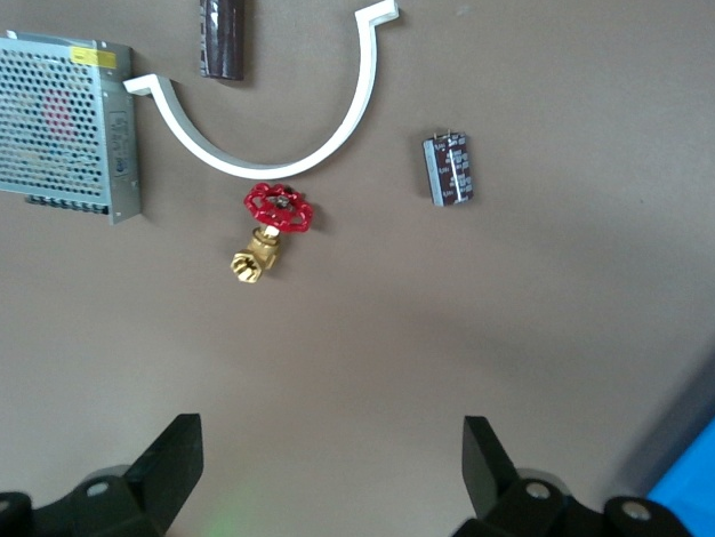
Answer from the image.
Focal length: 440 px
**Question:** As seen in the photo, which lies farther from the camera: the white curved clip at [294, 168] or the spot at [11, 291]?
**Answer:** The spot at [11, 291]

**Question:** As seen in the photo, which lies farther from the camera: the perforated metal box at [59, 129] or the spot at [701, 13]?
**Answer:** The perforated metal box at [59, 129]

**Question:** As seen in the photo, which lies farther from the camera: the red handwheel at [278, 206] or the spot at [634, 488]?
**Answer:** The spot at [634, 488]

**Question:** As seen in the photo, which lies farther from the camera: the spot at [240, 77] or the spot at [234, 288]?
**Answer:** The spot at [234, 288]

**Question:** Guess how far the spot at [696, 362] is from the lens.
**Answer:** 357mm

